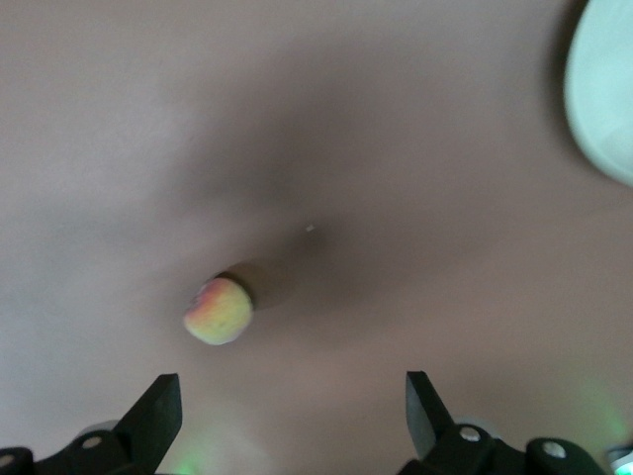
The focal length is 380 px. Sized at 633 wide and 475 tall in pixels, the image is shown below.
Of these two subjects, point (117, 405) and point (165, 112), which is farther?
point (117, 405)

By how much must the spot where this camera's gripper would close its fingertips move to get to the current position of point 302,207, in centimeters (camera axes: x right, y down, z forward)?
(-0.7, -9.3, 24.2)

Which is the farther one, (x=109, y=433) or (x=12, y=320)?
(x=12, y=320)

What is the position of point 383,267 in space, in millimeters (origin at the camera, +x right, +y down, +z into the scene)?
(72, 32, 429)

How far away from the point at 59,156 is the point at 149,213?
11.2cm

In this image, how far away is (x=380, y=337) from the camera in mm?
488

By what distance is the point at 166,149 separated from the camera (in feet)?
1.30

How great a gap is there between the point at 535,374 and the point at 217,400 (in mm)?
468

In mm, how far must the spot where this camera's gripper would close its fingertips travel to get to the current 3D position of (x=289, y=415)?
496

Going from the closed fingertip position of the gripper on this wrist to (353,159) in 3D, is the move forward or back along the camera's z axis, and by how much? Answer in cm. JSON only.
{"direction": "forward", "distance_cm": 20.6}

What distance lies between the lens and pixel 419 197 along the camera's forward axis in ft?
1.24

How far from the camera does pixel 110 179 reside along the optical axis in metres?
0.42

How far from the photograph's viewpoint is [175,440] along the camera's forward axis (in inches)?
27.69

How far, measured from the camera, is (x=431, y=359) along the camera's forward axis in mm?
493

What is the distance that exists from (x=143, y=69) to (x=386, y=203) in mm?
264

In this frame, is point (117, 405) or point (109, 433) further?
point (117, 405)

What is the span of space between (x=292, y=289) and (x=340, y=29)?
285 millimetres

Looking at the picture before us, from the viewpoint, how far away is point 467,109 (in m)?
0.33

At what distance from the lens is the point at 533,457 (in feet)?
0.31

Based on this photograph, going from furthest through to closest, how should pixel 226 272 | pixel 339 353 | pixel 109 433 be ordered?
pixel 339 353, pixel 226 272, pixel 109 433

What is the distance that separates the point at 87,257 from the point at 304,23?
395mm

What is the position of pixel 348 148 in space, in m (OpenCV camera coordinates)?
(0.028, -0.086, 0.365)

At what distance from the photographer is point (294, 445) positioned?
65.3 centimetres

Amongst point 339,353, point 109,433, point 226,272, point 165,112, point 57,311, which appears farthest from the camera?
point 57,311

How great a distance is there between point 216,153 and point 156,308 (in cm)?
25.4

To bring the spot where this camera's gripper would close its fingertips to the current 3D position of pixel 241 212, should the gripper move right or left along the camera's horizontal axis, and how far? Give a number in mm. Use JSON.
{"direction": "left", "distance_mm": 74}

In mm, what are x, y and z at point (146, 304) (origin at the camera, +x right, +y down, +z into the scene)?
(-236, 89, 522)
